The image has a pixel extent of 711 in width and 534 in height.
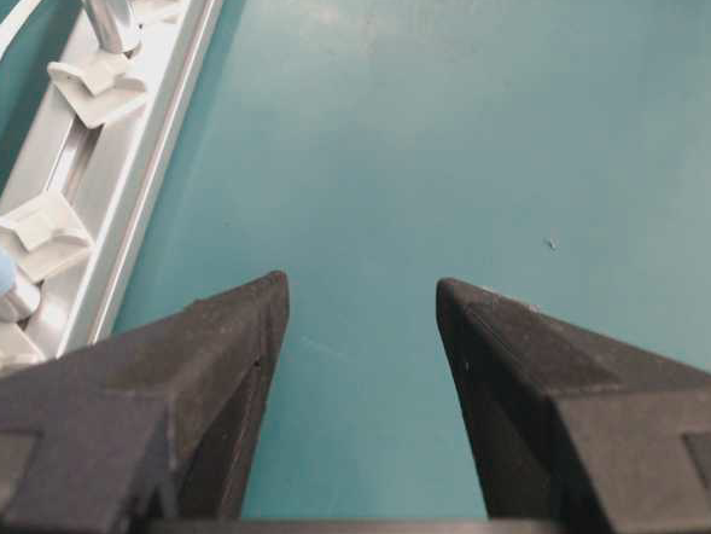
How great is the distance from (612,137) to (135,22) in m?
0.151

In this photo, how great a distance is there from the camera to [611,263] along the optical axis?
233 millimetres

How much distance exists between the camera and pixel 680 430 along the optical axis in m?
0.073

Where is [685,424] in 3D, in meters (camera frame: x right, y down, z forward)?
(0.032, 0.015, 0.074)

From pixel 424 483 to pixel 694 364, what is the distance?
0.284 ft

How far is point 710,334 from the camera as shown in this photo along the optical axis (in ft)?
0.744

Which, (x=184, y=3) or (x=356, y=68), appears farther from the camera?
(x=356, y=68)

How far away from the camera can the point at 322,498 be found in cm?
20.5

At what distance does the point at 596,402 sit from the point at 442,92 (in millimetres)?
188

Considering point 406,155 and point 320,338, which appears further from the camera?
point 406,155

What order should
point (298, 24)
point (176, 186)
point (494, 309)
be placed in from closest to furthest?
point (494, 309) → point (176, 186) → point (298, 24)

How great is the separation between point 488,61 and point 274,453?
145 millimetres

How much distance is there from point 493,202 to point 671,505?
0.583ft

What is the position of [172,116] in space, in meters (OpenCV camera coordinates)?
(-0.055, -0.045, 0.228)

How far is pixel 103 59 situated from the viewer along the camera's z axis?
0.686ft

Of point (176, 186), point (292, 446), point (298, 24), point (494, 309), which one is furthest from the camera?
point (298, 24)

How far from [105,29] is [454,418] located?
14.2 cm

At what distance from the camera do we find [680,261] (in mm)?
234

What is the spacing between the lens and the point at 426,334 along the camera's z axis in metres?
0.222

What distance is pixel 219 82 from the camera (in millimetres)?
247

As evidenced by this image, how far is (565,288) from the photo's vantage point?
229 millimetres

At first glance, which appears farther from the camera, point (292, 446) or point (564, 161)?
point (564, 161)

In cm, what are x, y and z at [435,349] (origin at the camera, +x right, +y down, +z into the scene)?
(2.3, 2.4, 22.0)
